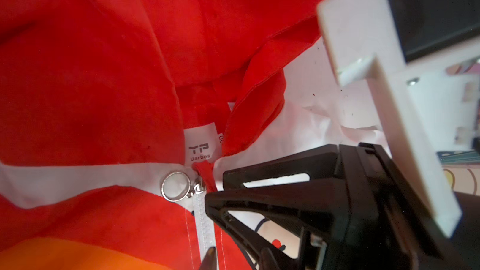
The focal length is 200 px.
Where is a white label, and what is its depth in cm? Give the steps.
Pixel: (202, 137)
Edge pixels: (185, 146), (220, 141)
Span in pixels = √((220 − 185)² + (146 − 141)²) = 35 px
Actual span ≈ 3.0 cm
Depth = focal length × actual span / span in pixels = 200 × 3.0 / 35 = 17.1 cm
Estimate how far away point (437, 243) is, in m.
0.066
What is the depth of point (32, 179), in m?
0.104
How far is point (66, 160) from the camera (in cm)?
11.2
